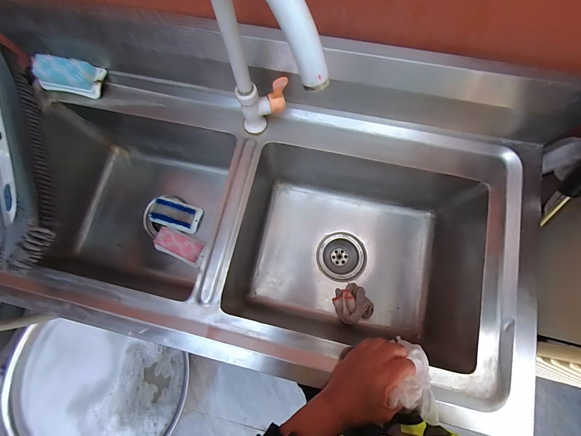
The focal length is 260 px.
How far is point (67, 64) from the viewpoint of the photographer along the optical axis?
19.49 inches

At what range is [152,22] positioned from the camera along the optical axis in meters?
0.415

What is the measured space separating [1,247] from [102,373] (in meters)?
1.067

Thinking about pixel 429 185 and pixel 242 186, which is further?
pixel 429 185

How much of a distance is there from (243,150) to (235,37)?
19.1 cm

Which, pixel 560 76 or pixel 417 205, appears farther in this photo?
pixel 417 205

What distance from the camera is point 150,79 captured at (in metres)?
0.526

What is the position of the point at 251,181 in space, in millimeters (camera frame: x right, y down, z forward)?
(-70, -65, 468)

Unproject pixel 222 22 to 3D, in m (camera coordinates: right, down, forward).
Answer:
(-0.076, -0.220, 0.296)

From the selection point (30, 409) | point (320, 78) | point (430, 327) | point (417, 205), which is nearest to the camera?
point (320, 78)

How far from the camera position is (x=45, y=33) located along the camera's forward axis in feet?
1.555

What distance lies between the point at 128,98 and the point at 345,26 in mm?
435

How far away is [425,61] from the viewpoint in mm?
384

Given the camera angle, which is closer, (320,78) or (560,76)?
(320,78)

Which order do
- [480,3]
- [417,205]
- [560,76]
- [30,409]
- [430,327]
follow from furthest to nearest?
[30,409]
[417,205]
[430,327]
[560,76]
[480,3]

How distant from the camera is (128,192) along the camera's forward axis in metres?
0.713

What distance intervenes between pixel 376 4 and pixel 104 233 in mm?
726

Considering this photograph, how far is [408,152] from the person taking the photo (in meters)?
0.475

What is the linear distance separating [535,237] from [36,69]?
3.059ft

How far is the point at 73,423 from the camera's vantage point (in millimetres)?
983

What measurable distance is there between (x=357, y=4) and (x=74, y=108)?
0.591m

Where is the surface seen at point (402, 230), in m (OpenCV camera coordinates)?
(0.270, 0.029, 0.634)

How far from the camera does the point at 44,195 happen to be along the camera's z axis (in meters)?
0.427
